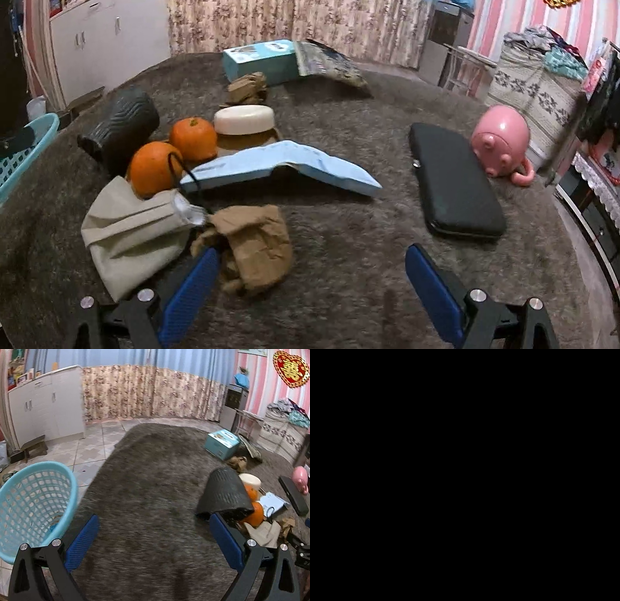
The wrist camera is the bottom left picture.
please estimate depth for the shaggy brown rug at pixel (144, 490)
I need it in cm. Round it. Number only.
22
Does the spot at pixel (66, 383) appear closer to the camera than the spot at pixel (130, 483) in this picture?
no
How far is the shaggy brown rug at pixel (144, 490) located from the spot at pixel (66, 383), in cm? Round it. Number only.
157
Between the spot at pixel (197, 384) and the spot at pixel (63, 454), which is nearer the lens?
spot at pixel (63, 454)
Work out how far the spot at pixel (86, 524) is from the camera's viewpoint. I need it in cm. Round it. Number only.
9
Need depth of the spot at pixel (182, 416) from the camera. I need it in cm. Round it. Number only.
248
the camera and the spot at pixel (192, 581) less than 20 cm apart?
yes
